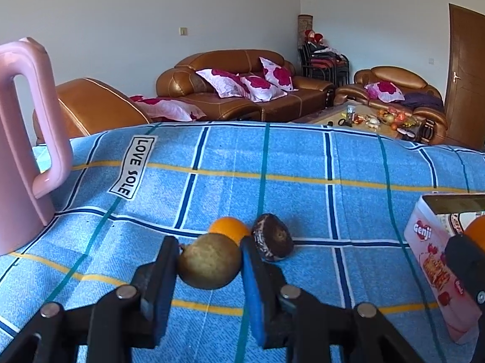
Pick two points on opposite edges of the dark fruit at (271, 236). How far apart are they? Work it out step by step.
Actual size ≈ 4.2 cm
Opposite edges: (262, 214), (282, 260)
Apparent size = √((282 - 262)² + (260 - 214)²) = 50 px
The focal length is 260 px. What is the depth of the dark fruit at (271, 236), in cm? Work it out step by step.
Distance = focal length · actual size / apparent size = 260 · 4.2 / 50 = 21.8 cm
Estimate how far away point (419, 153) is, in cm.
26.4
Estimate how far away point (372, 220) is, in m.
0.233
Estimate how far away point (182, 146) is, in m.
0.312
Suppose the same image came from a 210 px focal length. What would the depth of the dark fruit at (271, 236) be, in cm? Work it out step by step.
Distance = focal length · actual size / apparent size = 210 · 4.2 / 50 = 17.6 cm
